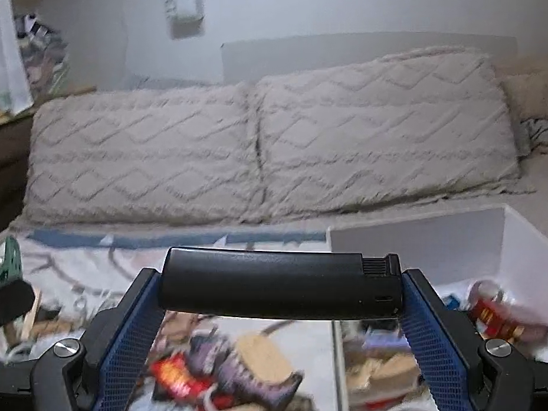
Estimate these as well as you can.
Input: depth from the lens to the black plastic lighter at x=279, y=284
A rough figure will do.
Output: 11 cm
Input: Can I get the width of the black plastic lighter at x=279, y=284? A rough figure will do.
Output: 2 cm
